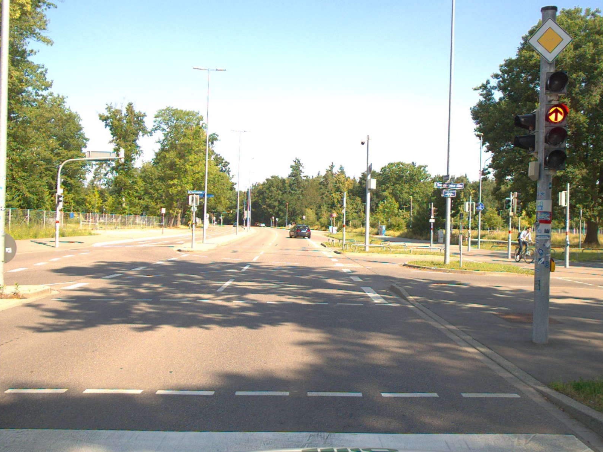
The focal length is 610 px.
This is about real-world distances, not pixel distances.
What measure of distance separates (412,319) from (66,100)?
5449 cm

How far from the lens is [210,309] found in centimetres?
1078

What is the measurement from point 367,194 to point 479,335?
24.8 metres

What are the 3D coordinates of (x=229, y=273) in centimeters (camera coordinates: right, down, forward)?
(-218, 137, 1844)

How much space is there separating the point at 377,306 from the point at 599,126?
4694 cm

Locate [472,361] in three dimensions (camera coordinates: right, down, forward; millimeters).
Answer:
(1934, 1465, 6842)

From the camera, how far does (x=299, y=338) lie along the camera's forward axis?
8.25 m

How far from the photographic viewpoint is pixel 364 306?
11.5m

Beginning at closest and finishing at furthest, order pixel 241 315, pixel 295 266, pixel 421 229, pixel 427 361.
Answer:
pixel 427 361 < pixel 241 315 < pixel 295 266 < pixel 421 229

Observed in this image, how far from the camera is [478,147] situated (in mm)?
55531

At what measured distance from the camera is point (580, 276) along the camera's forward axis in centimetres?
2085

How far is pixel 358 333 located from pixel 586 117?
4546 cm

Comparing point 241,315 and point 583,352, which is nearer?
point 583,352

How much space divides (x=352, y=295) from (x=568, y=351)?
20.4 feet

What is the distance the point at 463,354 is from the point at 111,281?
1078 centimetres

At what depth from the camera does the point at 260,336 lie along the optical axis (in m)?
8.28

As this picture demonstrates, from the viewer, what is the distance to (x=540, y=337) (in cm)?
790

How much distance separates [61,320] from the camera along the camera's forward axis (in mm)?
9589

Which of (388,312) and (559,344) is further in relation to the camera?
(388,312)

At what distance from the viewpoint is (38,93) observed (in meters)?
56.4

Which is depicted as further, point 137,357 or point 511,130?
point 511,130

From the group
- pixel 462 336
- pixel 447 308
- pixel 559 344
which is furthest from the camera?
pixel 447 308

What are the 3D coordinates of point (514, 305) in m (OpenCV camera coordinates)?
(4.10, 1.45, 11.59)
